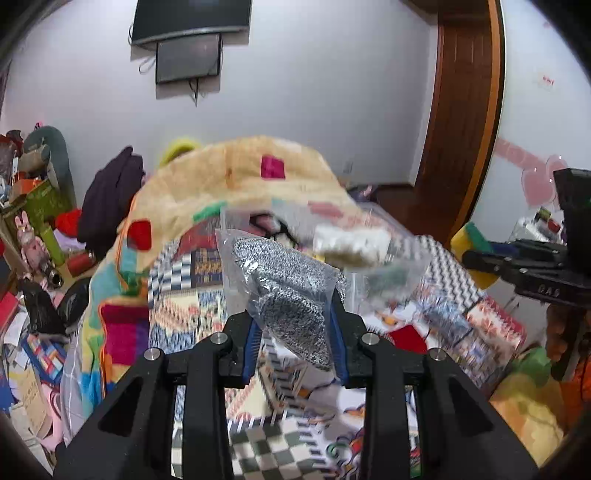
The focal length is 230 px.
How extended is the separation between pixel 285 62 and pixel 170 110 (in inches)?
32.02

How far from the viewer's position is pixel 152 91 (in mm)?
973

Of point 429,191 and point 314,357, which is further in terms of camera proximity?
point 429,191

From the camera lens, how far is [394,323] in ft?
0.842

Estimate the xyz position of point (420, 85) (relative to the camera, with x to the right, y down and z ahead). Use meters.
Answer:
(1.211, -1.480, 1.580)

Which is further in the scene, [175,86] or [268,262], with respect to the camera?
[175,86]

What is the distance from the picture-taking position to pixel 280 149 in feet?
2.521

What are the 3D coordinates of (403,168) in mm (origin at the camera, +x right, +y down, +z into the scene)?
(1126, -728, 2111)

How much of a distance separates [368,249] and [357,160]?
5.896 ft

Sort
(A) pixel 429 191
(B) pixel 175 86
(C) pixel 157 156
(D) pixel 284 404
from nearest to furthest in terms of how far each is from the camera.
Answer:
1. (D) pixel 284 404
2. (B) pixel 175 86
3. (C) pixel 157 156
4. (A) pixel 429 191

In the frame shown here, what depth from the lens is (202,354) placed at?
6.5cm

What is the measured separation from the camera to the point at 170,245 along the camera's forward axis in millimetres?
436

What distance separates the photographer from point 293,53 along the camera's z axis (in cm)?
115.1

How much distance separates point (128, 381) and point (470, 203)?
58.20 inches

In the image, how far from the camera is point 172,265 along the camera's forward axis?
30.7cm

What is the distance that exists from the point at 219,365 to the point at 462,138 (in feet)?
7.344

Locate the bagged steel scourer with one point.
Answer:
(292,295)

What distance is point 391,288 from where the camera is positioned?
261mm
